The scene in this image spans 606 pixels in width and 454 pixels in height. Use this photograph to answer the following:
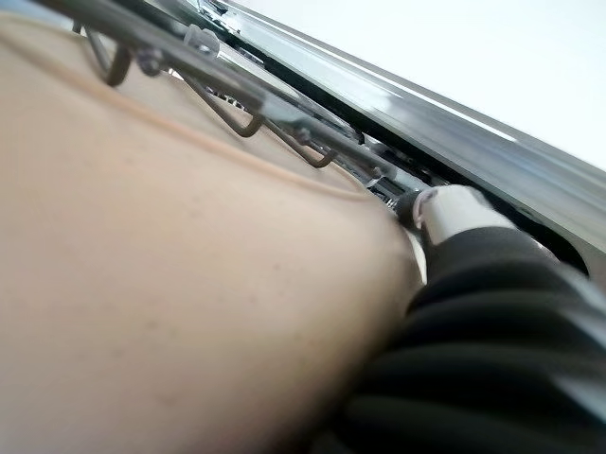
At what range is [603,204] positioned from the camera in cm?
11.1

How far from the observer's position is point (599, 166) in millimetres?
109

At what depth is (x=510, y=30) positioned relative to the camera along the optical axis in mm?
130

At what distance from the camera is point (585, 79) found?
0.11 meters

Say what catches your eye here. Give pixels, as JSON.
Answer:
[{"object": "beige plate", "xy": [162, 274]}, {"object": "rack wires", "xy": [238, 113]}]

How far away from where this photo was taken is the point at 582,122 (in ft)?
0.37

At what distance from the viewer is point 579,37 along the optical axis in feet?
0.37
